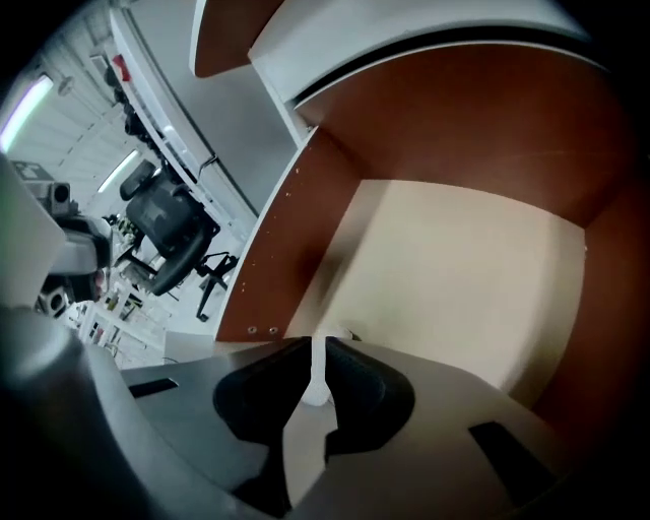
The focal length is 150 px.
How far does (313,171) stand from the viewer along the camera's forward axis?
0.155m

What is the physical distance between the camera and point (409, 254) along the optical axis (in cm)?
13.9

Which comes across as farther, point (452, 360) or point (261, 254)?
point (261, 254)

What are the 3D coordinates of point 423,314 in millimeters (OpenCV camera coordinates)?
(87, 47, 116)

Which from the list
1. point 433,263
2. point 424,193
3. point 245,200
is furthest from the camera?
point 245,200

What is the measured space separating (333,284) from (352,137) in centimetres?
16.8

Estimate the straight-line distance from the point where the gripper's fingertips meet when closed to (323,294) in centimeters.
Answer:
8.5

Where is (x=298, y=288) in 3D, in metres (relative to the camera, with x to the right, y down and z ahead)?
(-0.033, 0.038, 0.199)

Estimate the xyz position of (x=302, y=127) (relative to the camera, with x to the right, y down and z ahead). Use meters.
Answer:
(-0.024, -0.151, 0.141)

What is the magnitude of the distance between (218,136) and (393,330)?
1.993 feet

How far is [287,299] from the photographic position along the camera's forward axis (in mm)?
194

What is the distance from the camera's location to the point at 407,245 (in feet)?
0.469

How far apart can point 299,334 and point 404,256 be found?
16.5 cm

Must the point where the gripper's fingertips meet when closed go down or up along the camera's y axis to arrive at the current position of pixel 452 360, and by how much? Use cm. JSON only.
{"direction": "down", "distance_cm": 2.7}

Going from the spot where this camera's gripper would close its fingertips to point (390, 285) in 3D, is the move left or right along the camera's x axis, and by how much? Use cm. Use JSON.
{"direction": "right", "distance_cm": 7.3}

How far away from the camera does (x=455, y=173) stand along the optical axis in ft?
0.353

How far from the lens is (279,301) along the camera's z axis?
0.187 metres

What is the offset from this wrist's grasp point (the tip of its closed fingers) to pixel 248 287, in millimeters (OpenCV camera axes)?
(-73, -23, 47)

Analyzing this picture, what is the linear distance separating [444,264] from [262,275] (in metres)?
0.180

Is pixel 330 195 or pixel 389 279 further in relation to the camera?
pixel 330 195

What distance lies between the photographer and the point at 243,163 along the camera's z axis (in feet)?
1.335

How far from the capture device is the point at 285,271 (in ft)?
0.584

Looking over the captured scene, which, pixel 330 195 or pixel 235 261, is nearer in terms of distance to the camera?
pixel 330 195

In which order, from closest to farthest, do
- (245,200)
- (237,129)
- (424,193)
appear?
(424,193)
(237,129)
(245,200)

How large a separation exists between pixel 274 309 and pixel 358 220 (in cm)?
15.5

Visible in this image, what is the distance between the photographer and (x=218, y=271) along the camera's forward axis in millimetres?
1045

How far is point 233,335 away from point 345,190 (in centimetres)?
23.3
